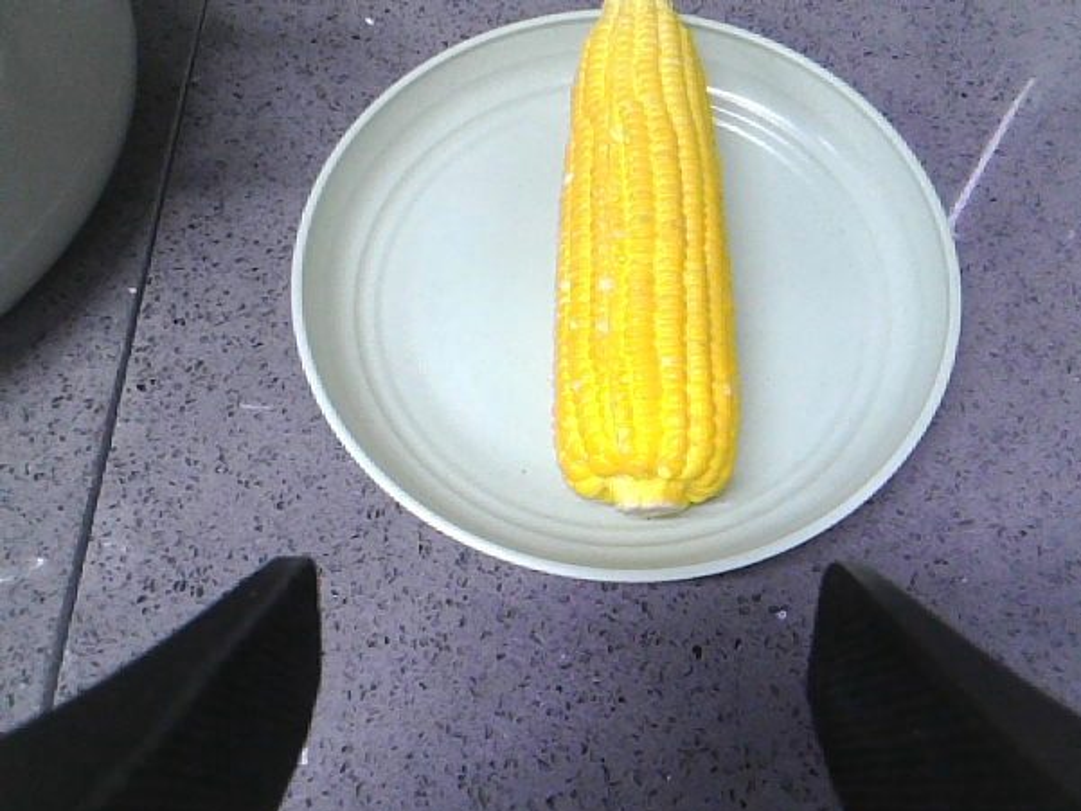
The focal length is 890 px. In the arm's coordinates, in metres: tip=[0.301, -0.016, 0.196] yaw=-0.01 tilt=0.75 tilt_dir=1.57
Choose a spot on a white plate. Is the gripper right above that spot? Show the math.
White plate: at (425, 247)
Where the gripper would land: (571, 691)
Error right in the picture ≈ -0.048 m
Error up in the picture ≈ 0.136 m
Picture right, in the arm's axes = (cos(yaw), sin(yaw)) = (cos(-0.01), sin(-0.01)) = (1.000, -0.010)
Picture up, in the arm's axes = (-sin(yaw), cos(yaw)) = (0.010, 1.000)
Move = error right · picture right + error up · picture up = -0.048 · (1.000, -0.010) + 0.136 · (0.010, 1.000) = (-0.047, 0.136) m
Target = tip + move = (0.301, -0.016) + (-0.047, 0.136) = (0.254, 0.120) m
Distance to move = √((-0.047)² + 0.136²) = 0.144 m
Lined up (within 0.02 m)? 0.144 ≥ 0.02, so no
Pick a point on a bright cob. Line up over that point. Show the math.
Bright cob: at (644, 319)
Where the gripper would land: (571, 691)
Error right in the picture ≈ 0.017 m
Error up in the picture ≈ 0.088 m
Picture right, in the arm's axes = (cos(yaw), sin(yaw)) = (cos(-0.01), sin(-0.01)) = (1.000, -0.010)
Picture up, in the arm's axes = (-sin(yaw), cos(yaw)) = (0.010, 1.000)
Move = error right · picture right + error up · picture up = 0.017 · (1.000, -0.010) + 0.088 · (0.010, 1.000) = (0.018, 0.088) m
Target = tip + move = (0.301, -0.016) + (0.018, 0.088) = (0.319, 0.072) m
Distance to move = √(0.018² + 0.088²) = 0.090 m
Lined up to begin with (within 0.02 m)? 0.090 ≥ 0.02, so no
